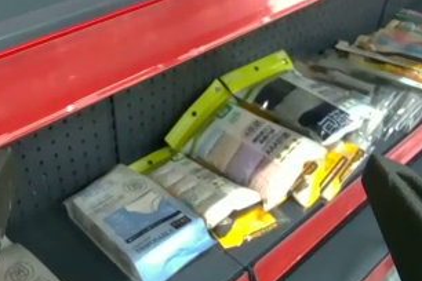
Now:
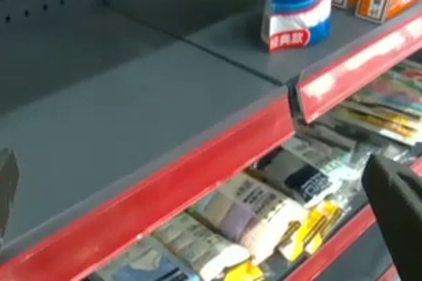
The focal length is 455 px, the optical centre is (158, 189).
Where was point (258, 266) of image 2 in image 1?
[270, 212]
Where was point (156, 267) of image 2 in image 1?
[155, 210]
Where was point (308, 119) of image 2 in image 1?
out of view
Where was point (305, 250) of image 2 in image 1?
[322, 195]
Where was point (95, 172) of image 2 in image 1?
out of view
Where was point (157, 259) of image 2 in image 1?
[156, 202]
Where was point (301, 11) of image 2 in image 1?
out of view
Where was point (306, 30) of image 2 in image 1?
out of view
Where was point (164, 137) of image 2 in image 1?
out of view
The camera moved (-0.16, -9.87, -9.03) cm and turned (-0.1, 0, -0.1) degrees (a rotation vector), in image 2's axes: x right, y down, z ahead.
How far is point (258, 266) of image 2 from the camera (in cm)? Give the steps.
Match in image 1: (270, 212)
Lens distortion: small
Without the rotation = (270, 212) rotated by (0.1, 0, 0.1) degrees = (270, 211)
Shift in y = 211 - 266 = -55 px
Pixels from centre = 211 - 189 = 22 px
Depth = (focal length * move down - pixels from centre * move ahead) / shift = (455 * (-9.87) - 22 * (-9.03)) / (-55) = (-4490.85 - (-198.66)) / (-55) = -4292.19 / (-55) = 78.0 cm
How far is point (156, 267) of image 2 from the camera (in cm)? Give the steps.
Match in image 1: (155, 210)
Lens distortion: small
Without the rotation = (155, 210) rotated by (0.1, 0, 0.1) degrees = (155, 209)
Shift in y = 209 - 267 = -58 px
Pixels from centre = 209 - 189 = 20 px
Depth = (focal length * move down - pixels from centre * move ahead) / shift = (455 * (-9.87) - 20 * (-9.03)) / (-58) = (-4490.85 - (-180.6)) / (-58) = -4310.25 / (-58) = 74.3 cm
